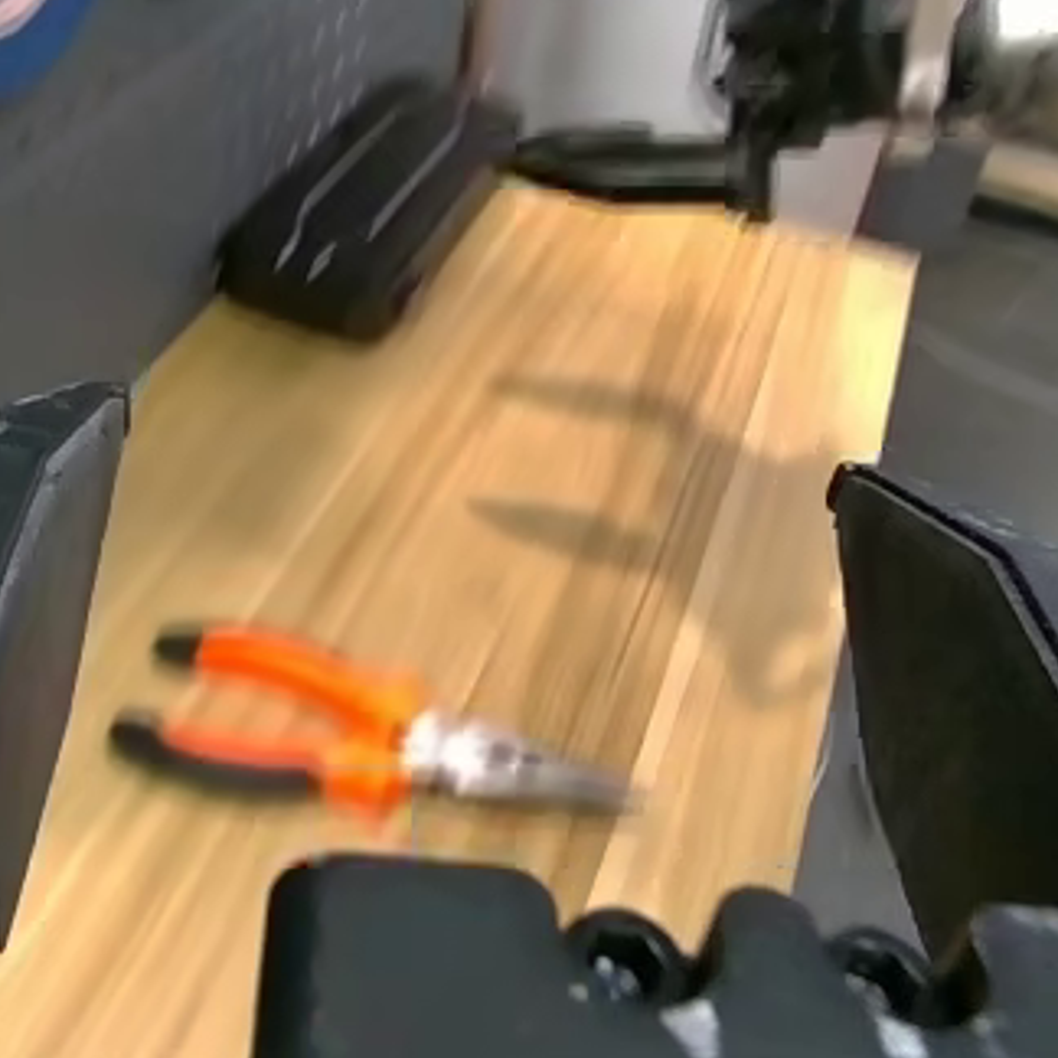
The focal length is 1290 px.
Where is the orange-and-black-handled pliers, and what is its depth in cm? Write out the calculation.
Location: (393, 749)
Edge pixels: (362, 809), (382, 677)
Span in pixels = sqrt((382 - 362)**2 + (809 - 677)**2) = 134 px
Physical span ~ 4.5 cm
Depth = focal length * physical span / span in pixels = 1290 * 4.5 / 134 = 43.3 cm
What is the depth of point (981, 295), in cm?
179.5
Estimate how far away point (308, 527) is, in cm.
49.7
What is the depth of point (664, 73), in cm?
100.2
